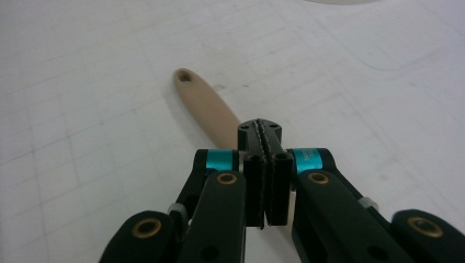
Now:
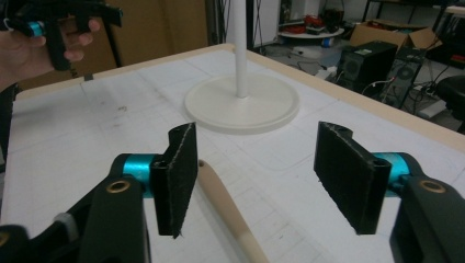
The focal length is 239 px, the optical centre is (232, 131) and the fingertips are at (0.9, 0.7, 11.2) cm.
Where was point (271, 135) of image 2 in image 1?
[373, 9]
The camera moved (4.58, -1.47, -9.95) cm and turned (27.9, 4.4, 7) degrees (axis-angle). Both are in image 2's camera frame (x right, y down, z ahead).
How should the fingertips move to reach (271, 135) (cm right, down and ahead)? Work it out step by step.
Same point in image 1: (373, 9)
Lens distortion: small
Without the rotation = (373, 9) rotated by (-27.9, -4.4, -7) degrees = (328, 124)
Parallax in x = 328 - 271 = 57 px
Pixels from centre = 328 - 232 = 96 px
Depth = (focal length * move right - pixels from centre * move ahead) / parallax = (239 * 4.58 - 96 * (-9.95)) / 57 = (1094.62 - (-955.2)) / 57 = 2049.82 / 57 = 36.0 cm
Right of the camera = (x - centre x) * depth / focal length = (271 - 232) * 36.0 / 239 = 5.9 cm
Down from the camera = (y - centre y) * depth / focal length = (135 - 131) * 36.0 / 239 = 0.6 cm
From the fingertips = (right, down, depth) - fingertips = (5.9, 0.6, 36.0) - (0.9, 0.7, 11.2) = (5.0, -0.1, 24.8) cm
Between the fingers? no
